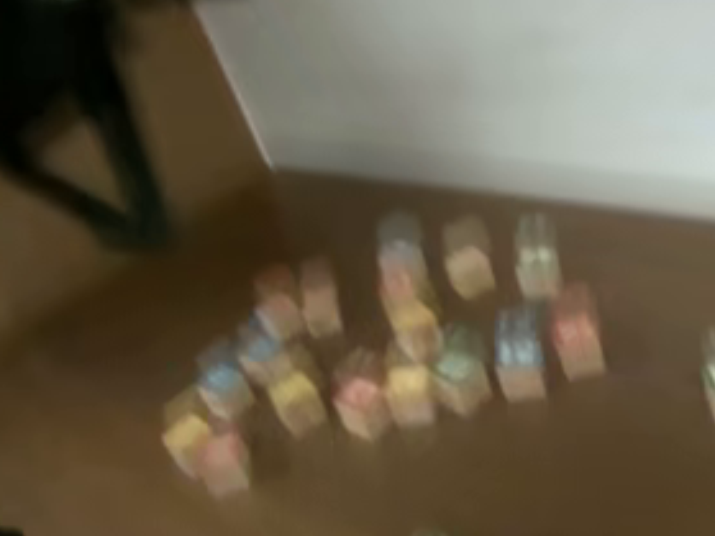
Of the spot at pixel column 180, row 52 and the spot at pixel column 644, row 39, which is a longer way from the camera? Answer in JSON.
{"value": "spot at pixel column 180, row 52"}

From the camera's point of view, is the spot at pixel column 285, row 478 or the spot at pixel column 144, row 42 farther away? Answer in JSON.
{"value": "spot at pixel column 144, row 42"}

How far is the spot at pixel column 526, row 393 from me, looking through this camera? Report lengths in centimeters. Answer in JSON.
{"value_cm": 60.5}

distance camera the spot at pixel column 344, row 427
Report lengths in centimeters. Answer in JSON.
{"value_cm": 64.4}

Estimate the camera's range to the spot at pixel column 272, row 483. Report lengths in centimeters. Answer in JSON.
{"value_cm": 61.6}

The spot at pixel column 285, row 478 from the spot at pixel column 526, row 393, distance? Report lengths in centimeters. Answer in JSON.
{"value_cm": 18.7}

